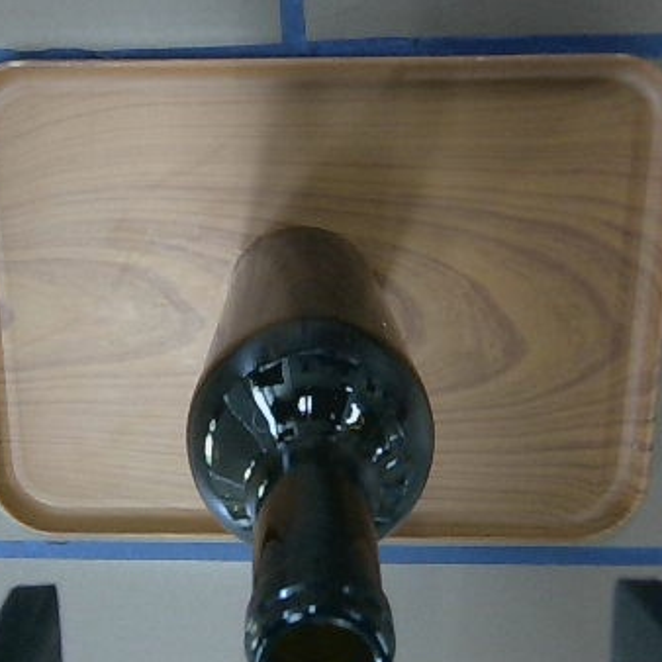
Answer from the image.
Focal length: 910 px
the tray seen at x=504, y=189 left-right relation to gripper = Right
the tray seen at x=504, y=189 vertical alignment error from the tool axis, hand camera = Up: 70 mm
the tray seen at x=504, y=189 approach depth from fingertips = 249 mm
